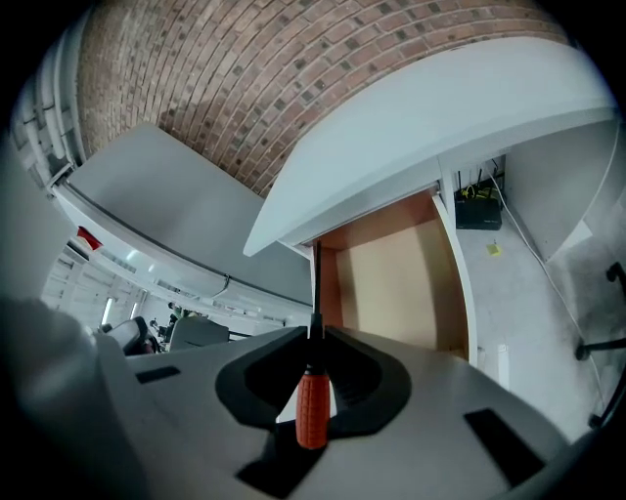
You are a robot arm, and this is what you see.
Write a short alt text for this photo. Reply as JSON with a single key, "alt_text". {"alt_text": "Fisheye view of a gripper holding a tool with an orange handle near an open, empty drawer, with a brick wall behind"}
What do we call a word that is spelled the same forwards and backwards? A word that reads the same in both directions is called a palindrome.
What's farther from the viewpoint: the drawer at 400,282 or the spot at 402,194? The more distant is the drawer at 400,282.
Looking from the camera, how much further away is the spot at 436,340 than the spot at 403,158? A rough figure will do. It's 121 mm deeper.
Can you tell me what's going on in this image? A gripper is holding a thin tool with an orange handle beside an open drawer under a white surface, in a room with a brick wall.
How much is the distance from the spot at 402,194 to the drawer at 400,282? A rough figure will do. About 200 mm.
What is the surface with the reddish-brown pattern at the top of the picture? A brick wall
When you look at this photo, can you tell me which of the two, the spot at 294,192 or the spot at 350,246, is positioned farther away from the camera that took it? The farther one is the spot at 350,246.
